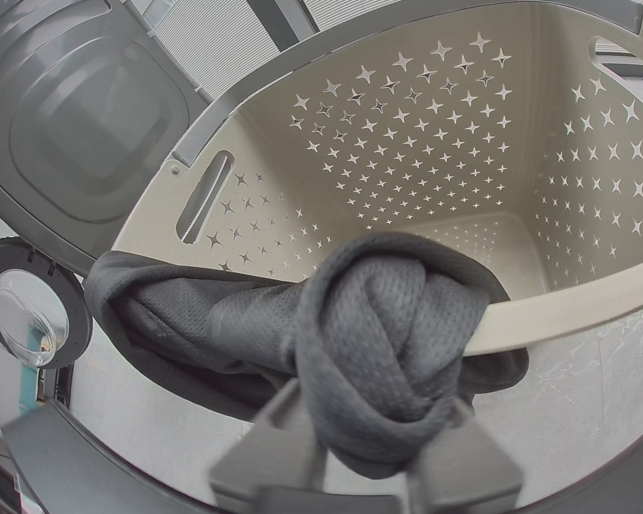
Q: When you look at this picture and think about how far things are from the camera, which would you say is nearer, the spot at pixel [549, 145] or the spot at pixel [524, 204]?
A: The spot at pixel [549, 145]
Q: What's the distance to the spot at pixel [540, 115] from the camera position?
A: Approx. 137 millimetres
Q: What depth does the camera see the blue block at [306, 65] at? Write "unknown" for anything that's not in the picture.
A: unknown
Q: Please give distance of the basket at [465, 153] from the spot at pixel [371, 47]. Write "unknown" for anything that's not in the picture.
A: Approx. 173 millimetres
